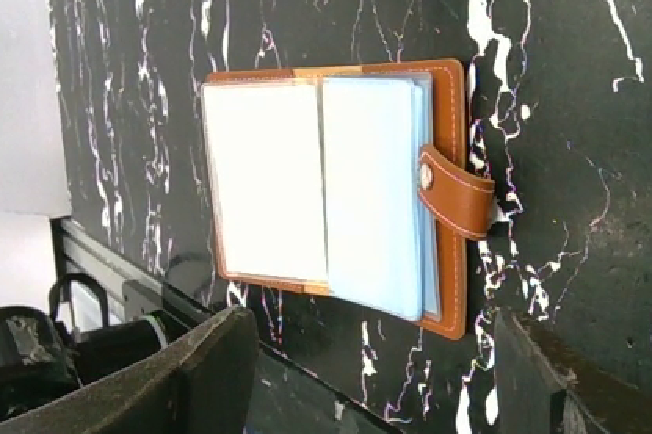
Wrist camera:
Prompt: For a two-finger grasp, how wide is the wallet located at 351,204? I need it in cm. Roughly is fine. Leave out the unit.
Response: 10

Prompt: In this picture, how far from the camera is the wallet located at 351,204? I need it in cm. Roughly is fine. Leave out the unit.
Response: 29

